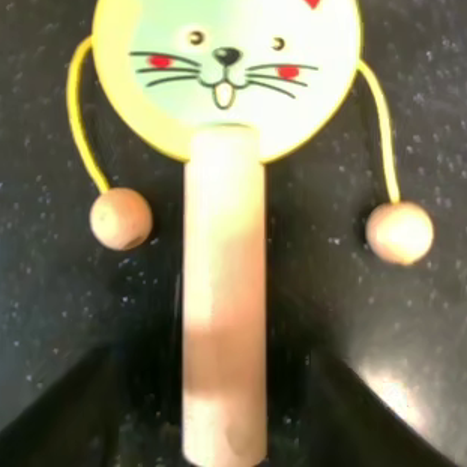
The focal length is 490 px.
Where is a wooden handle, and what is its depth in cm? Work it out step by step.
Position in the image: (225, 272)
Edge pixels: (182, 295), (266, 295)
Apparent span = 266 - 182 = 84 px
Physical span ≈ 1.5 cm
Depth = focal length * physical span / apparent span = 490 * 1.5 / 84 = 8.8 cm
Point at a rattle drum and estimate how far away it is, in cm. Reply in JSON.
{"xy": [227, 54], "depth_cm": 8.2}
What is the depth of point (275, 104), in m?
0.08
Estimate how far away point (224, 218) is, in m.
0.08
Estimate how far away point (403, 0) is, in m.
0.10
